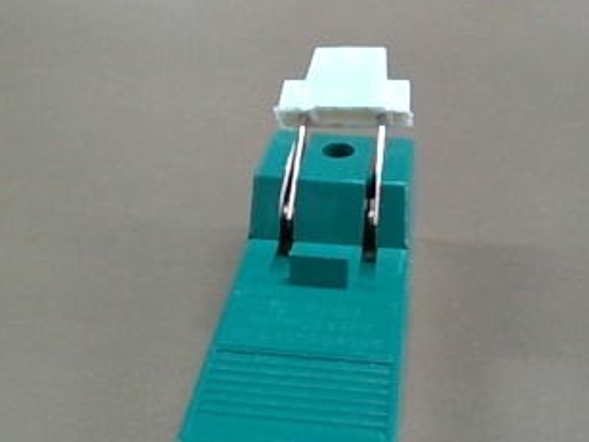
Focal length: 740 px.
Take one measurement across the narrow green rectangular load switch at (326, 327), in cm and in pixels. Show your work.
True size: about 4.2 cm
Edge pixels: (222, 319), (404, 334)
Apparent size = sqrt((404 - 222)^2 + (334 - 319)^2) = 183 px
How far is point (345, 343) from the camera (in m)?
0.17
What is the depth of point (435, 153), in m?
0.30
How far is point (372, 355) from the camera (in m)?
0.16
